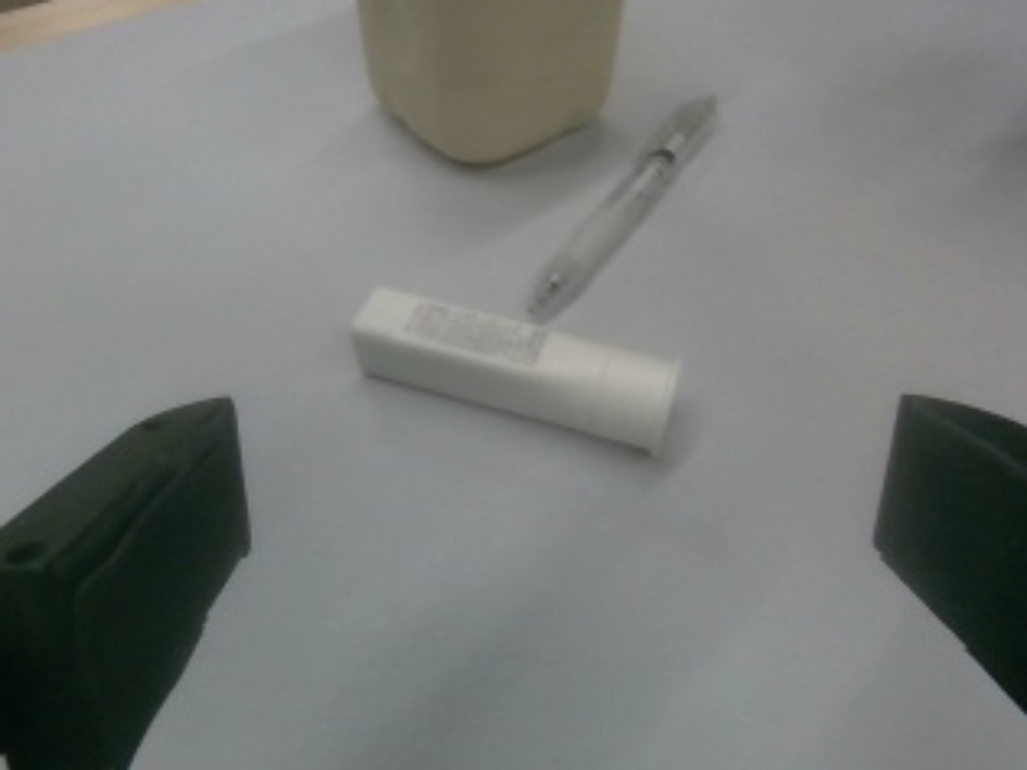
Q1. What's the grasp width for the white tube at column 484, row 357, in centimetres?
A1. About 2.3 centimetres.

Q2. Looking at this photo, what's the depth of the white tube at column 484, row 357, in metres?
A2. About 0.187 metres from the camera.

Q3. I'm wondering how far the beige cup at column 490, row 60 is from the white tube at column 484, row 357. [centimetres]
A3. Straight line: 11.2 centimetres.

